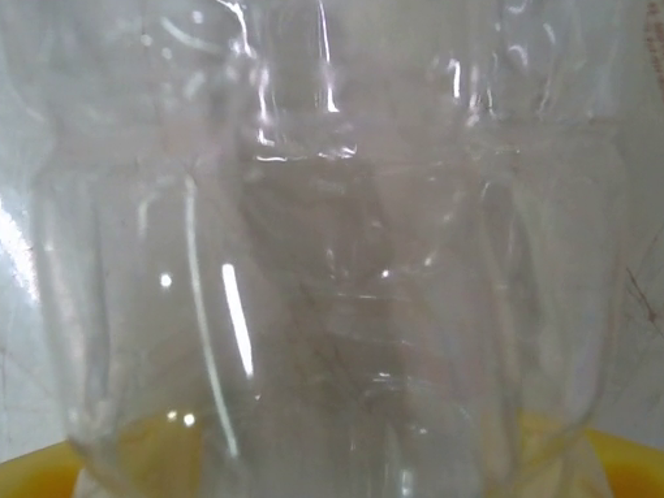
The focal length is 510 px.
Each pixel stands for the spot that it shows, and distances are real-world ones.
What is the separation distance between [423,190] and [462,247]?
0.014m

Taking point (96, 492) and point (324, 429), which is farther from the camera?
point (324, 429)

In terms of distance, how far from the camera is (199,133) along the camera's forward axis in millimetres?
89

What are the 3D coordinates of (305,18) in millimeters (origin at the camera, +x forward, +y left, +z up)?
(87, 5, 40)

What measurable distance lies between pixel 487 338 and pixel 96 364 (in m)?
0.076

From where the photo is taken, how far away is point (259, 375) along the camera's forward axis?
100 mm

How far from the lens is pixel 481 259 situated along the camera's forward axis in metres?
0.100

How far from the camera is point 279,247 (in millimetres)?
96

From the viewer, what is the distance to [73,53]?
0.277 ft

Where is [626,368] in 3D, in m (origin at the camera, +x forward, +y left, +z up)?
(0.108, -0.062, -0.025)

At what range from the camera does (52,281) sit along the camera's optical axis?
9.2 centimetres

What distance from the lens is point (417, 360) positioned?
10.3 cm

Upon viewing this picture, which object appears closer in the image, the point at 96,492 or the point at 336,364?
the point at 96,492

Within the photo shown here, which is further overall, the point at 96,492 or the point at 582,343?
the point at 582,343

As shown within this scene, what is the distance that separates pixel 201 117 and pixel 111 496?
0.195 ft

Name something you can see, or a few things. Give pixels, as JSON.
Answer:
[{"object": "clear bottle", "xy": [335, 254]}]

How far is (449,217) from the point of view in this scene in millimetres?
97

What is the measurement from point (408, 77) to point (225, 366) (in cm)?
6.4
